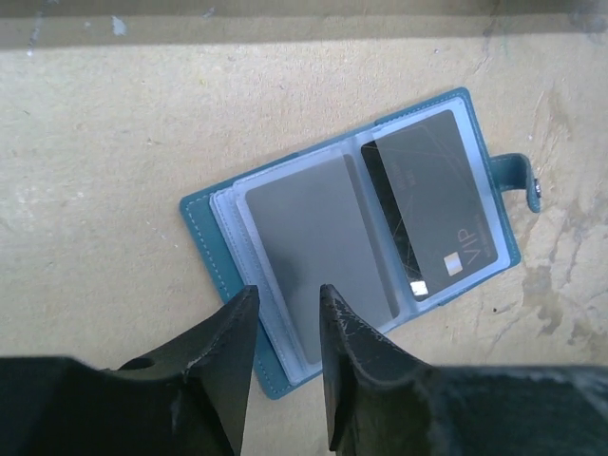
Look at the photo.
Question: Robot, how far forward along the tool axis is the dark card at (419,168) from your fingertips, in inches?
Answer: The dark card at (419,168) is 2.6 in ahead.

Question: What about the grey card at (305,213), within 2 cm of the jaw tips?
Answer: No.

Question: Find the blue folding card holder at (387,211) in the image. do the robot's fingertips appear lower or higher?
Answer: In the image, the robot's fingertips appear lower than the blue folding card holder at (387,211).

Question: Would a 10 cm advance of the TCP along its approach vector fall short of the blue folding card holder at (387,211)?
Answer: No.

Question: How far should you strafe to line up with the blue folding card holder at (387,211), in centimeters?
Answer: Estimate: 4.7 cm to the right.

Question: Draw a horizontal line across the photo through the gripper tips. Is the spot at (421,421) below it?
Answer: Yes.

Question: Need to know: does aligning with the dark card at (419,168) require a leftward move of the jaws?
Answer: No.

